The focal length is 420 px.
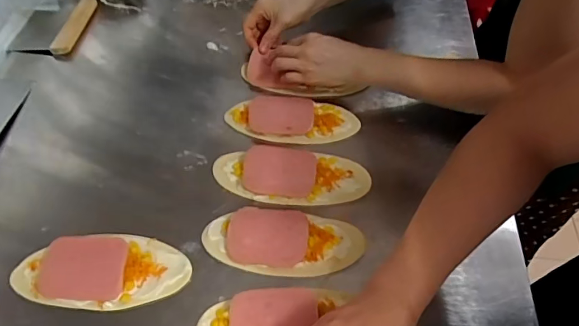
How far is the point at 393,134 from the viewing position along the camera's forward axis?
633 millimetres

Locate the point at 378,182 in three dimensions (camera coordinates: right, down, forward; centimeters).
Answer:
(12.6, 2.7, 60.1)

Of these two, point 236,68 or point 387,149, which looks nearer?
point 387,149

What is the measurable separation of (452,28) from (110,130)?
29.47 inches

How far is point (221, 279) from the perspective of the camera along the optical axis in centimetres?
49.2

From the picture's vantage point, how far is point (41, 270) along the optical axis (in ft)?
1.595

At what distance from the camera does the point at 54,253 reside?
49.1cm

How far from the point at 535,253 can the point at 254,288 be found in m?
0.762

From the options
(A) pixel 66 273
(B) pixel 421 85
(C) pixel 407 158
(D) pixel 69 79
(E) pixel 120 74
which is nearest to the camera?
(A) pixel 66 273

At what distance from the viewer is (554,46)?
46.4 cm

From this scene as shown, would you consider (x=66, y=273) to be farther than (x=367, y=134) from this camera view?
No

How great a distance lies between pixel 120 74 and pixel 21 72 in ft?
0.655

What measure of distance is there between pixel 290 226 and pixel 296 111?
194 millimetres

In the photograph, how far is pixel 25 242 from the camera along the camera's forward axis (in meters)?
0.704

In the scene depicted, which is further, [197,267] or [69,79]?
[69,79]

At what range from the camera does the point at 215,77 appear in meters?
0.713

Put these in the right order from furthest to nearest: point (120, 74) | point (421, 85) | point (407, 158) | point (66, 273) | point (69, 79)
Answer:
point (120, 74) > point (69, 79) > point (407, 158) > point (421, 85) > point (66, 273)

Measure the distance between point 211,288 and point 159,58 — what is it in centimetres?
43.1

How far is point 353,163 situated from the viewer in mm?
590

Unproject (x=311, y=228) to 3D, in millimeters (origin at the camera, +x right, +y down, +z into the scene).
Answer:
(27, 80, 509)

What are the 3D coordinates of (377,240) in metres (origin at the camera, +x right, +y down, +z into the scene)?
(0.112, 0.099, 0.533)

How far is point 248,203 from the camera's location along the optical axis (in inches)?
21.64

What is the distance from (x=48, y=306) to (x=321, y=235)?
320 millimetres
